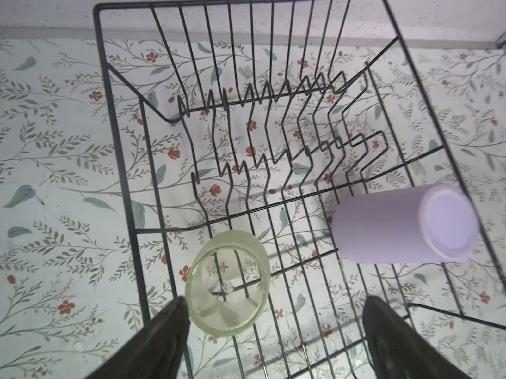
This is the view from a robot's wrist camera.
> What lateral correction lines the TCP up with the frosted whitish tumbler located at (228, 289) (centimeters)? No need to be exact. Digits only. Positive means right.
-6
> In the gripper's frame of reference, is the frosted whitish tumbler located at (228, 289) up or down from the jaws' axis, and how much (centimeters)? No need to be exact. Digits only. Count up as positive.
-14
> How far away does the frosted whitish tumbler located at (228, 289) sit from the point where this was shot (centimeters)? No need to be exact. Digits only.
27
